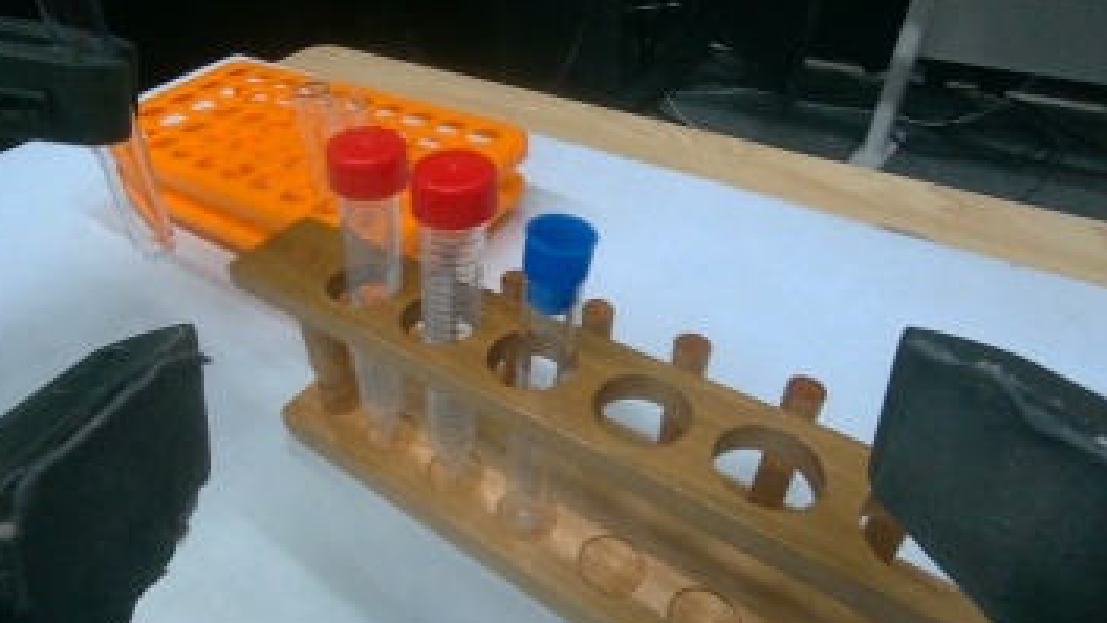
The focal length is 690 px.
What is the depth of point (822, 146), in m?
1.67
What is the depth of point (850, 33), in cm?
190.7
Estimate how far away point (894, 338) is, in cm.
28.8
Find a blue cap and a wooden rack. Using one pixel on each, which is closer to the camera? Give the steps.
Blue cap: at (558, 234), depth: about 15.4 cm
Wooden rack: at (750, 589), depth: about 19.6 cm
Compare the depths: 15.4 < 19.6
Closer: blue cap
